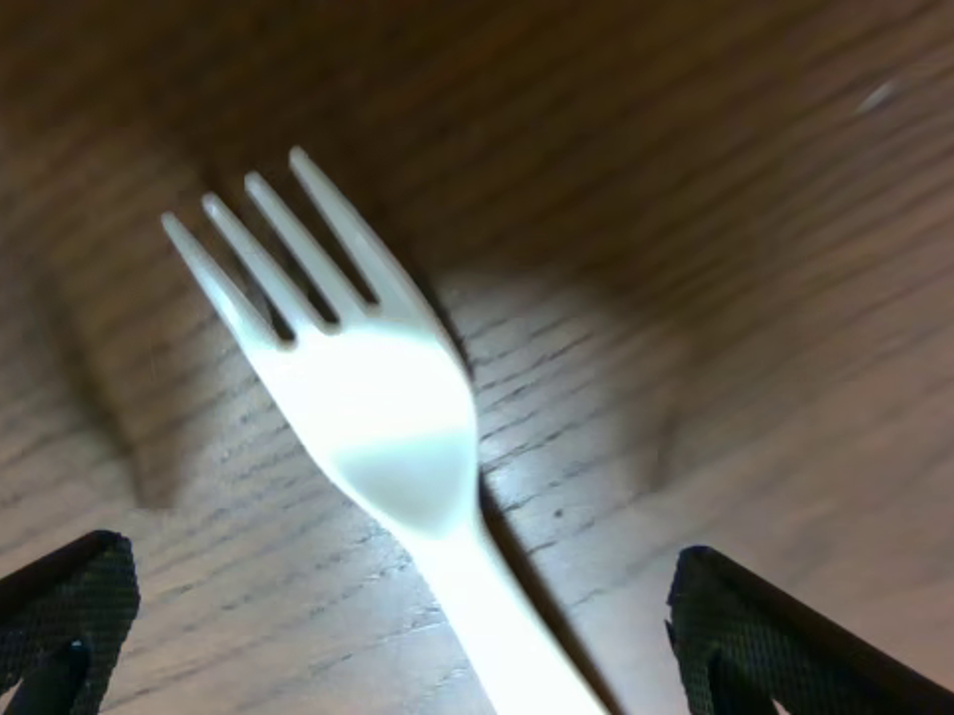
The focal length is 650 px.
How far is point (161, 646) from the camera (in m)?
0.12
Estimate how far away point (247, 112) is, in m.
0.08
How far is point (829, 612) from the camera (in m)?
0.12
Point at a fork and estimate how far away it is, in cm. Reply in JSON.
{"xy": [366, 380], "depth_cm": 9.0}
